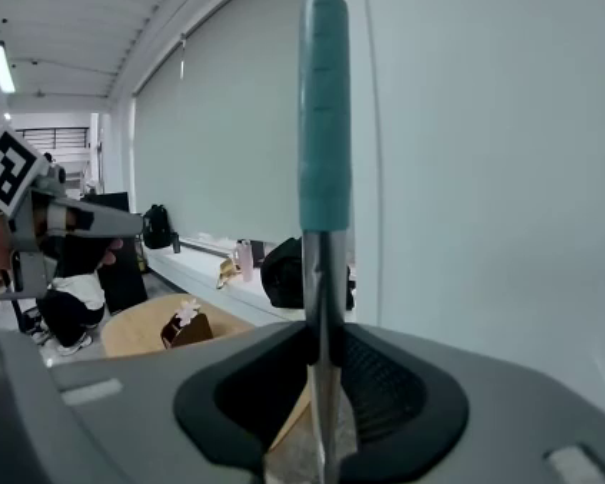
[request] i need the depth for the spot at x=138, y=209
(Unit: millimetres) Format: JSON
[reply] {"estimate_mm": 2878}
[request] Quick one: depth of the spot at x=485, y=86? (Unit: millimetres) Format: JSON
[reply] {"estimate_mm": 404}
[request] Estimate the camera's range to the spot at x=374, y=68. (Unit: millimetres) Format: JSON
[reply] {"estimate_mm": 578}
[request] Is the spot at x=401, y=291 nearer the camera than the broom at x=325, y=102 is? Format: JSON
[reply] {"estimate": false}
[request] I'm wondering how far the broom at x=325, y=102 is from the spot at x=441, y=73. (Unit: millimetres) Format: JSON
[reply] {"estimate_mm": 731}
